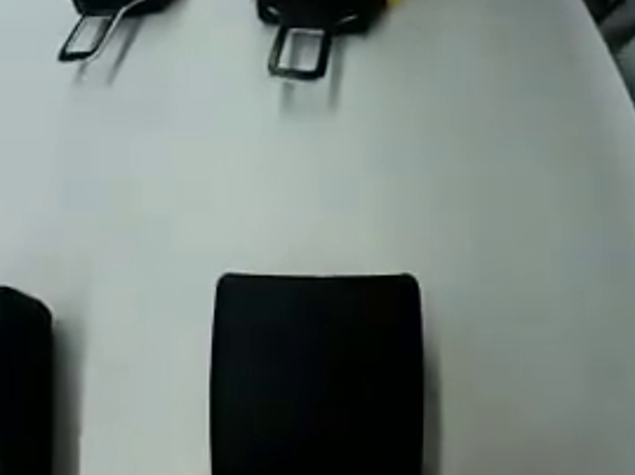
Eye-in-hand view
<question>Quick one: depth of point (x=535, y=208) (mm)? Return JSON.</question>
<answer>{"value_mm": 166}</answer>
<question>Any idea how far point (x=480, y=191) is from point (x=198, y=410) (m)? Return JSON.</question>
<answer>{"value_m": 0.118}</answer>
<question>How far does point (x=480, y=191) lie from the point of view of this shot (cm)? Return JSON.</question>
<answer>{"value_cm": 16.9}</answer>
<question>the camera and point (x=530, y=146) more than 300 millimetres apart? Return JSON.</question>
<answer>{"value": false}</answer>
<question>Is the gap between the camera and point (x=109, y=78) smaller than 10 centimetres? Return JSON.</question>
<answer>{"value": false}</answer>
